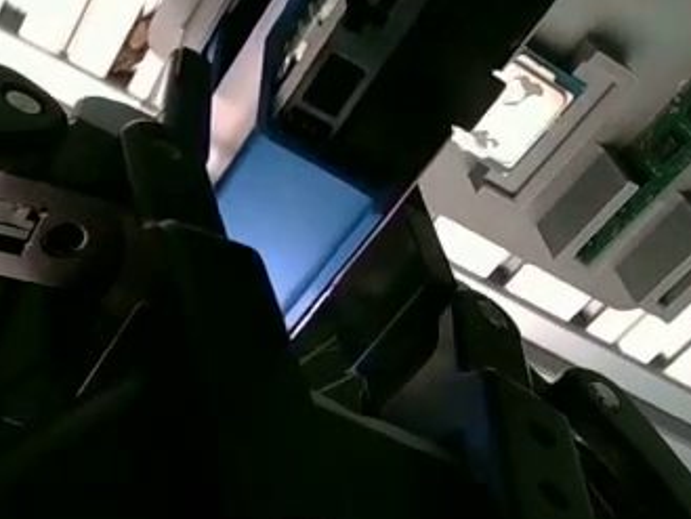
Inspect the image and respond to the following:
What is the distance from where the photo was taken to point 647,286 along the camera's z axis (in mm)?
297

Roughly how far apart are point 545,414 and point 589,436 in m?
0.021

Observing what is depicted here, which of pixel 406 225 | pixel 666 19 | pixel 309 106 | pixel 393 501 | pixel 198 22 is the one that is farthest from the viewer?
pixel 666 19

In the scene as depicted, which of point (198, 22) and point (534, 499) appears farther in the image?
point (198, 22)

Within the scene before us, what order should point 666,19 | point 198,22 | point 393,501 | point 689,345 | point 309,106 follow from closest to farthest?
point 393,501
point 309,106
point 198,22
point 666,19
point 689,345

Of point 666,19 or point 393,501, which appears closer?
point 393,501

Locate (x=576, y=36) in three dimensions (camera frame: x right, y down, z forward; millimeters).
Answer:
(70, -69, 265)

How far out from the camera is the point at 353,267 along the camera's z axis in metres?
0.141

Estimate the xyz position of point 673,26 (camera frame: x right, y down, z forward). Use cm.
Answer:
(9.9, -7.2, 26.7)

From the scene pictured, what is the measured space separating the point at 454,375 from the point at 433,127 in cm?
3.3

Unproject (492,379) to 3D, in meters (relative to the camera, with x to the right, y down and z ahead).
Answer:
(0.017, 0.014, 0.106)

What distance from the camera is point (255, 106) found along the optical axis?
4.69 inches

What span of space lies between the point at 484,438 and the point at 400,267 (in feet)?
0.145

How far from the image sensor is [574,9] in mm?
260

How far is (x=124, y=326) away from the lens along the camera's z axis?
9.6 cm

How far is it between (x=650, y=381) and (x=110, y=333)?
0.304m

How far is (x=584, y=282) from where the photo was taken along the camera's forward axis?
32.0 cm

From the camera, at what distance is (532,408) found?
0.340 feet

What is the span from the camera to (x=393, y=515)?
84mm

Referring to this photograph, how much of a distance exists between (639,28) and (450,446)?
0.670ft

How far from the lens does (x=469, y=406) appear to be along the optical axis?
104 mm

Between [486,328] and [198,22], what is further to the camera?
[198,22]
